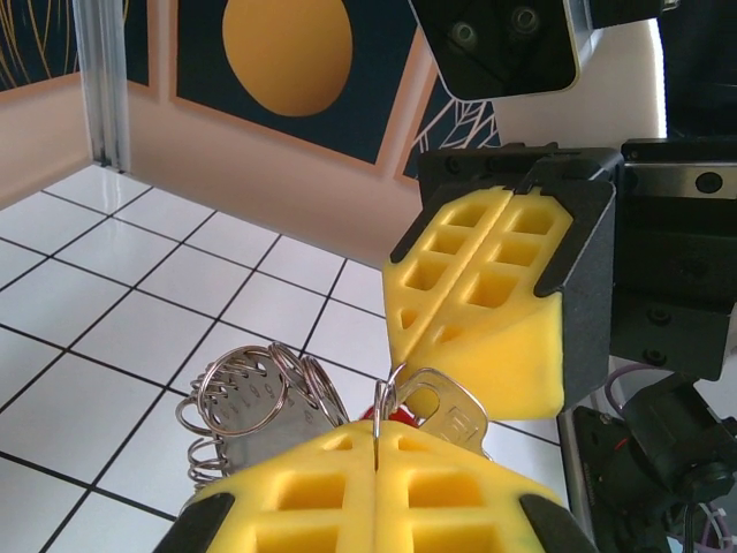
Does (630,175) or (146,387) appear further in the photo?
(146,387)

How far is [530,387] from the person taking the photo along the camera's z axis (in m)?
0.105

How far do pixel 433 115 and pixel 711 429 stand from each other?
1.494 ft

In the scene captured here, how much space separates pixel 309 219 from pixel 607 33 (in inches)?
24.55

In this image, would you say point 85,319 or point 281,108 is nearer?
point 85,319

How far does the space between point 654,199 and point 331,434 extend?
116 millimetres

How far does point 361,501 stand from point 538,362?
57 mm

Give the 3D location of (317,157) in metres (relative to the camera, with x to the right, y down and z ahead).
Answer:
(-0.072, -0.179, 0.668)

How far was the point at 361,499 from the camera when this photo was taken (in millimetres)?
63

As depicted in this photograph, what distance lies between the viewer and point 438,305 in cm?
11.1

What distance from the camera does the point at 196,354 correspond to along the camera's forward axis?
457 mm

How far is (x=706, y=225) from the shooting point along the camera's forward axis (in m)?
0.126

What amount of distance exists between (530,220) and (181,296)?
0.465 metres

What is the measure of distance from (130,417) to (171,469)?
61mm

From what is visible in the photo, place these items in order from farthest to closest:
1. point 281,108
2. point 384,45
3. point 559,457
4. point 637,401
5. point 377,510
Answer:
point 281,108
point 384,45
point 559,457
point 637,401
point 377,510

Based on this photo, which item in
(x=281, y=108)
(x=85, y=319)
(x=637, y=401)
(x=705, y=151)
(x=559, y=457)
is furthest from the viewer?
(x=281, y=108)

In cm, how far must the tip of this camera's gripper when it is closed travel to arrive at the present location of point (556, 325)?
4.8

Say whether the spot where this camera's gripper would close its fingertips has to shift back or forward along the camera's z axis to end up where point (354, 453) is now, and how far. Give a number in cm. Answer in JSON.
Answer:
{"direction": "back", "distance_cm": 1.8}

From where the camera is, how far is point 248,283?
21.92 inches

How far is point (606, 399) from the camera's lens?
1.817ft

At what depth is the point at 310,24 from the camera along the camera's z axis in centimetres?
57.3

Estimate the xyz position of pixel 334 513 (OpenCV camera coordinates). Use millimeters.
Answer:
(-4, 31, 60)

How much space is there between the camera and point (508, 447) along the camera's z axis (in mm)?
473

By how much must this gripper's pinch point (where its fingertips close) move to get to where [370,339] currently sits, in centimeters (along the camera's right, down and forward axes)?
(0.3, 3.7, 44.8)

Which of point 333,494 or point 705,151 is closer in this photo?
point 333,494

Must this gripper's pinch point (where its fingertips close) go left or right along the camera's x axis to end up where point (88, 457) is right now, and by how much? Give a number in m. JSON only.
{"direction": "left", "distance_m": 0.220}

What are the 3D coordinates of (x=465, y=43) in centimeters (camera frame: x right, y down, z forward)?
(2.9, -6.8, 13.0)
